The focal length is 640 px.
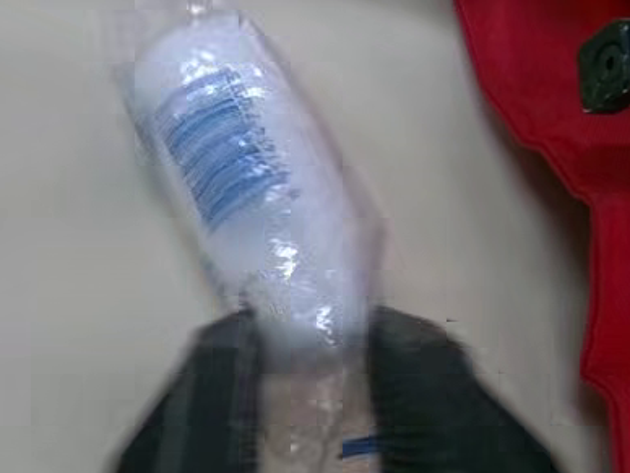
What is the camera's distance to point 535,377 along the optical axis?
11.6 centimetres

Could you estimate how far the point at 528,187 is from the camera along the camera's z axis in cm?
14.5

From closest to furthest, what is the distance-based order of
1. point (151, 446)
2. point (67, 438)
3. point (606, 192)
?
1. point (151, 446)
2. point (67, 438)
3. point (606, 192)

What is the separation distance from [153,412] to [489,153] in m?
0.102

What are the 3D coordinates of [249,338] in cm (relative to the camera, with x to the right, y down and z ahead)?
(-1.0, 1.5, 9.0)

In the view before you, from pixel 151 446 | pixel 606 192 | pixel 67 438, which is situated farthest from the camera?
pixel 606 192

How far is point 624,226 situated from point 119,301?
0.306ft

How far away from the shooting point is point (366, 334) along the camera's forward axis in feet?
0.318

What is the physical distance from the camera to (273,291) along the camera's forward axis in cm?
9.8

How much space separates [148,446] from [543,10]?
0.144 meters

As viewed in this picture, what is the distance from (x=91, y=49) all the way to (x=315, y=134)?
0.178ft

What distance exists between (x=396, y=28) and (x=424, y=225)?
0.056 meters

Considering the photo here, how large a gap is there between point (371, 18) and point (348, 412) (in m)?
0.101

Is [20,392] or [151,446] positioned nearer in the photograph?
[151,446]

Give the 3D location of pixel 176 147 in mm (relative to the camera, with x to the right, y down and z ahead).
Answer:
(-26, -16, 116)

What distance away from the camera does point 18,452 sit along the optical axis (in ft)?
0.292

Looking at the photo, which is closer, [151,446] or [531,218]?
[151,446]

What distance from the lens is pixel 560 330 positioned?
0.408 feet

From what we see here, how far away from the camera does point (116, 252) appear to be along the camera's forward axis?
112mm

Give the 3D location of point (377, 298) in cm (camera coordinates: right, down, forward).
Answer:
(1.1, 1.2, 12.0)

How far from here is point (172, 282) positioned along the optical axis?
0.111 metres

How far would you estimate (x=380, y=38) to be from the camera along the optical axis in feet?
0.517

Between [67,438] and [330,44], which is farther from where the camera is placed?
[330,44]
